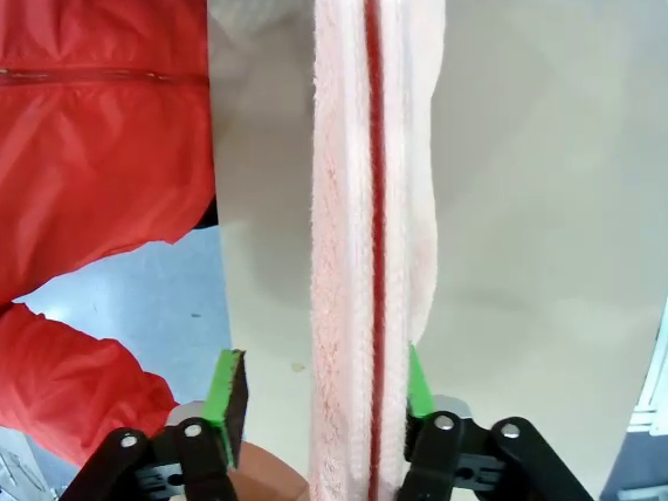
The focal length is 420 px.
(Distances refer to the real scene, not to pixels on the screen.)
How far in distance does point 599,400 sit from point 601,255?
0.209 meters

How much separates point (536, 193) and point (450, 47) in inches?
7.58

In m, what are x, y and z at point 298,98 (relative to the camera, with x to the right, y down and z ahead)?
(-0.042, -0.184, 0.493)

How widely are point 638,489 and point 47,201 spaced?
7.876 ft

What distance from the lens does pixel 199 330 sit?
5.682ft

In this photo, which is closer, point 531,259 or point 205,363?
point 531,259

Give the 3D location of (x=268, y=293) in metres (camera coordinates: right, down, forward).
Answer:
(-0.089, 0.058, 0.569)

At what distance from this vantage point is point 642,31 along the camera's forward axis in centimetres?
35.7

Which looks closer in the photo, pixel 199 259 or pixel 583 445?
pixel 583 445

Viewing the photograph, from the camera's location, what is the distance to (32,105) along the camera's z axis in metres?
0.280

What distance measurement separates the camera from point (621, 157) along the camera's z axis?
16.01 inches

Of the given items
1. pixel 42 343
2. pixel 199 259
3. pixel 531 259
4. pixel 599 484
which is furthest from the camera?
pixel 199 259

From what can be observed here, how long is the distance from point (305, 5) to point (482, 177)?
0.297m

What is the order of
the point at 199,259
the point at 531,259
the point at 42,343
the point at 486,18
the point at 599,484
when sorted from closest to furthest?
the point at 42,343 → the point at 486,18 → the point at 531,259 → the point at 599,484 → the point at 199,259

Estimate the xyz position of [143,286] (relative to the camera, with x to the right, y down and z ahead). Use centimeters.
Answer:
(-85.2, 15.9, 176.3)

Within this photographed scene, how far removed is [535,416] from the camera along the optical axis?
20.12 inches

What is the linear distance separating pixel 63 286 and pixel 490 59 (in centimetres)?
225.7

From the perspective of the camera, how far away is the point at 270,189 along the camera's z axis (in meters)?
0.531

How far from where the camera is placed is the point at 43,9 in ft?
0.871

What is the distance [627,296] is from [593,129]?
0.689 ft

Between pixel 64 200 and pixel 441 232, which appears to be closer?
pixel 64 200

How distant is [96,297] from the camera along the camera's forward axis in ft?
6.162

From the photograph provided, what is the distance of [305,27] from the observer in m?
0.468
